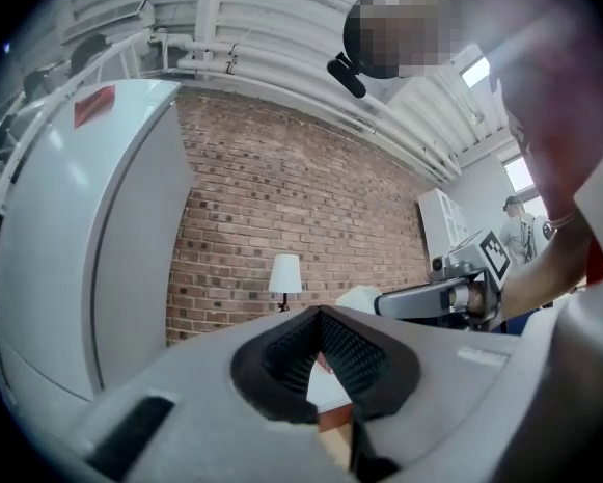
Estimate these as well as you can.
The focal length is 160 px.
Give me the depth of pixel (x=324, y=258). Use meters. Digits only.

1.005

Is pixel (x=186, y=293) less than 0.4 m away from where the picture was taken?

no

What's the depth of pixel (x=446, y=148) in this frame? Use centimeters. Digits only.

160.0

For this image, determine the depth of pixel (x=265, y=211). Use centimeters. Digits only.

93.4

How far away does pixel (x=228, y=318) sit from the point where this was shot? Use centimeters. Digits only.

74.5

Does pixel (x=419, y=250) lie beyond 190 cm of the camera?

no

